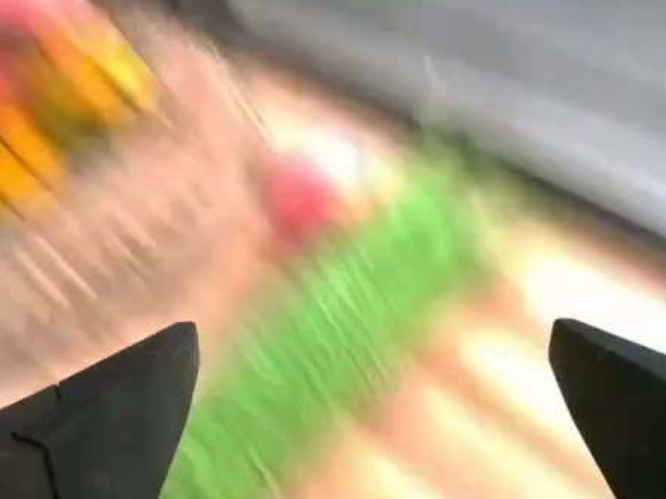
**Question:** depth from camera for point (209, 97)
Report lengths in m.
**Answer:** 0.412 m

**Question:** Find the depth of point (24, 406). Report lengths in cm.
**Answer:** 6.6 cm

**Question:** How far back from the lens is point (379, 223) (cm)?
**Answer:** 26.3 cm

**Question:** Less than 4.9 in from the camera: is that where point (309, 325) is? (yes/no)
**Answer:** No

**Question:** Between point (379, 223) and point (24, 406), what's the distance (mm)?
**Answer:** 210 mm

